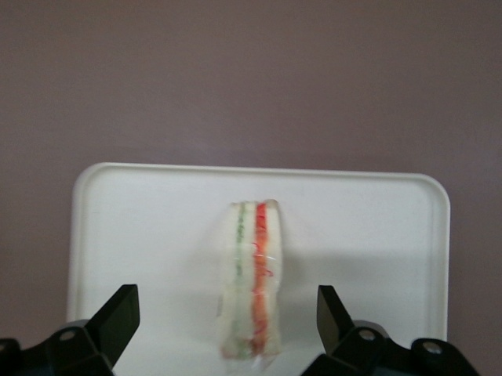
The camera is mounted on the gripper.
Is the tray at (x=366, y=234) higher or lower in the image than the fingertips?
higher
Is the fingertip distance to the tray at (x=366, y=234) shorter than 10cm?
no
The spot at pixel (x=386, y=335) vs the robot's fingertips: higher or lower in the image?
lower
